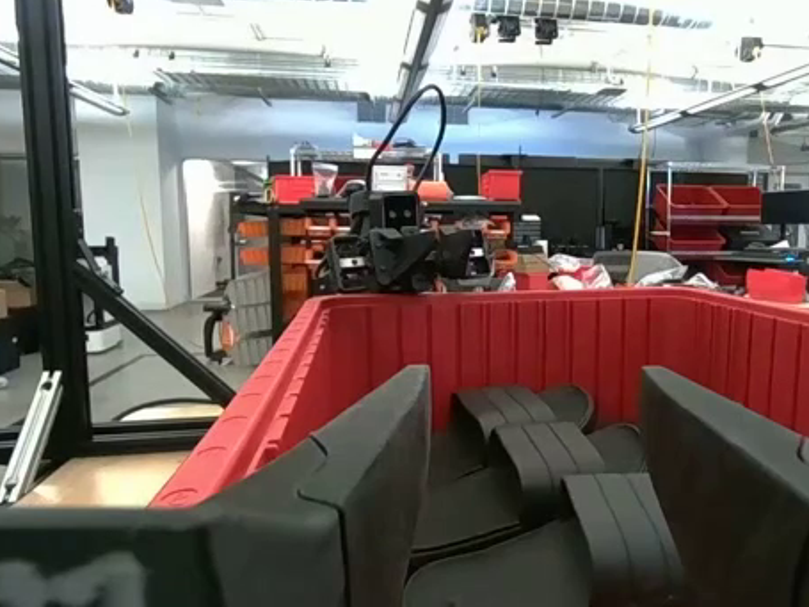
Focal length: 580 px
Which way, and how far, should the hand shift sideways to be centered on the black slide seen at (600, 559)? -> Right 61 mm.
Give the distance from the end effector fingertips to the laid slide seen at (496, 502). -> Roughly 373 mm.
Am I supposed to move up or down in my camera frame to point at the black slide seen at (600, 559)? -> Down.
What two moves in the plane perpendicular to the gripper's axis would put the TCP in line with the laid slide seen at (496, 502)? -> Right 4 mm, then down 259 mm.
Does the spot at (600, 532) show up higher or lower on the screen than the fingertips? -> Lower.
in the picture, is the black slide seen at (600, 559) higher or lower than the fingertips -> Lower.
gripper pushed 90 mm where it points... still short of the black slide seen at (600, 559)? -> Yes.
